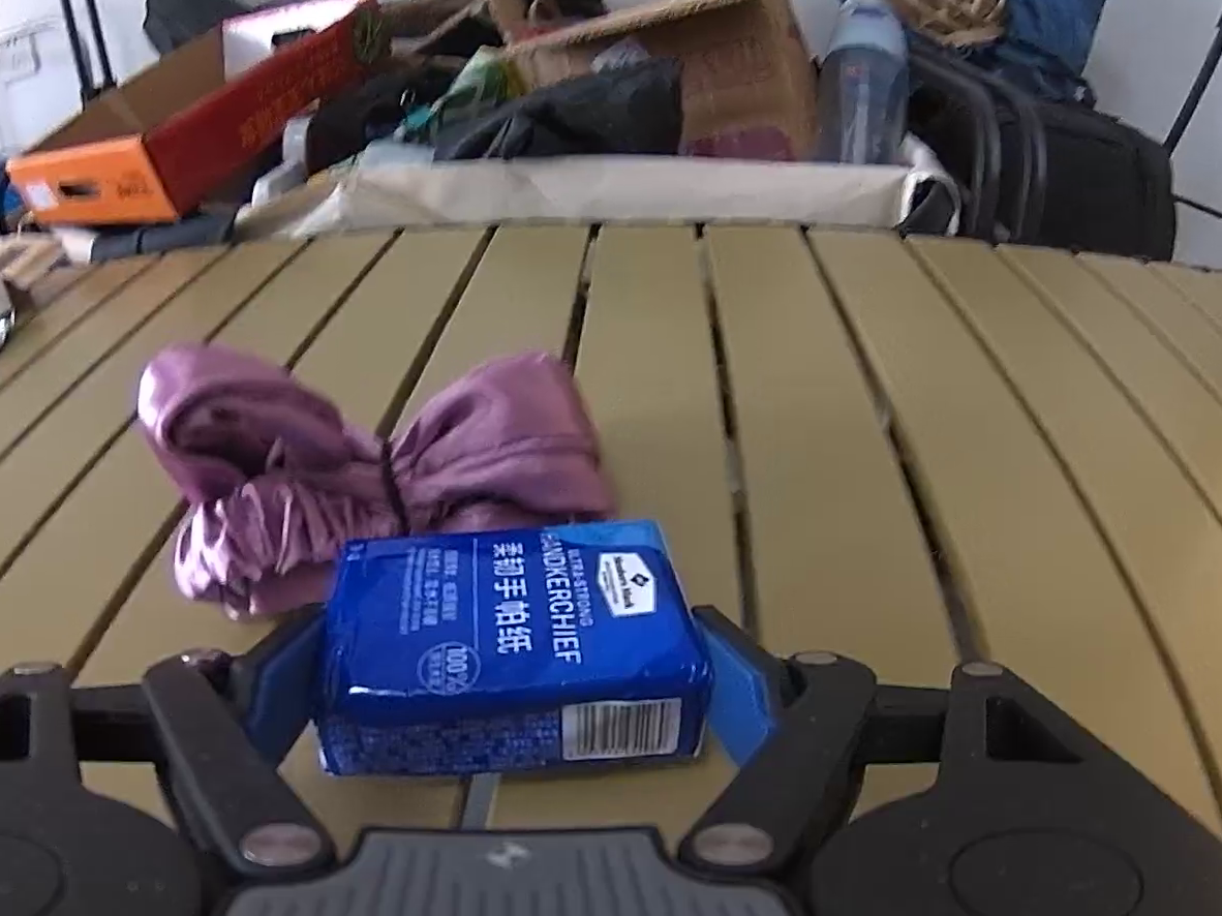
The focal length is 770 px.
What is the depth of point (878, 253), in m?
0.374
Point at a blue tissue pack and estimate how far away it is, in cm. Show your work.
Position in the image: (540, 646)
Edges: (322, 660), (701, 639)
Size in the image = sqrt((701 - 322)**2 + (660 - 639)**2) = 380 px
Real size ~ 6.3 cm
Distance from the camera = focal length * real size / size in the image = 770 * 6.3 / 380 = 12.8 cm
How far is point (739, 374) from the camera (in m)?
0.282
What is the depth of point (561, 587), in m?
0.134
